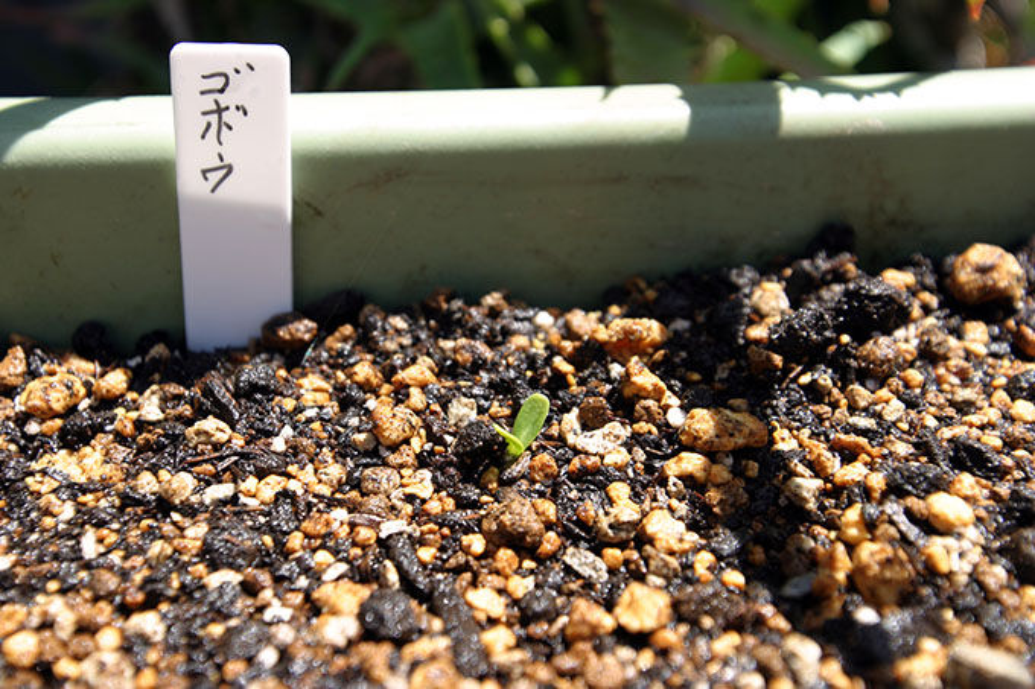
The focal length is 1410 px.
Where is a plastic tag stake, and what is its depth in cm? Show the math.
Position in the image: (233, 186)
Opposite edges: (227, 43), (233, 344)
Size in pixels = sqrt((233 - 227)^2 + (344 - 43)^2) = 301 px
True size: about 5.2 cm
Depth = focal length * true size / size in pixels = 1410 * 5.2 / 301 = 24.4 cm
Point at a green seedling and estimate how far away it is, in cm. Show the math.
Position in the image: (525, 425)
Opposite edges: (507, 454), (544, 396)
Size in pixels = sqrt((544 - 507)^2 + (454 - 396)^2) = 69 px
True size: about 1.1 cm
Depth = focal length * true size / size in pixels = 1410 * 1.1 / 69 = 22.5 cm
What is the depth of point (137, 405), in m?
0.24
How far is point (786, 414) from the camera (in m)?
0.24
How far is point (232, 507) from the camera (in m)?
0.22
